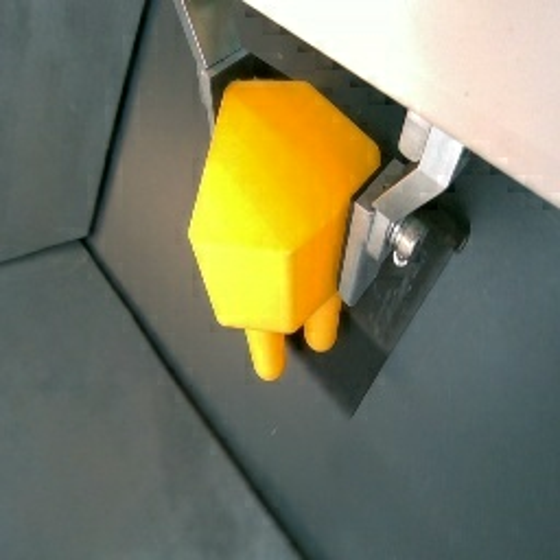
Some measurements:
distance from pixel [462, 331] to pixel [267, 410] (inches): 6.1
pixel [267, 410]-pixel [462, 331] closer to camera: pixel [462, 331]
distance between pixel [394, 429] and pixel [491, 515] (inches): 2.6
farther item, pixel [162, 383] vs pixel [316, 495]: pixel [162, 383]
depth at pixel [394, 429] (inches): 9.1
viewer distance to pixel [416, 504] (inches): 9.1
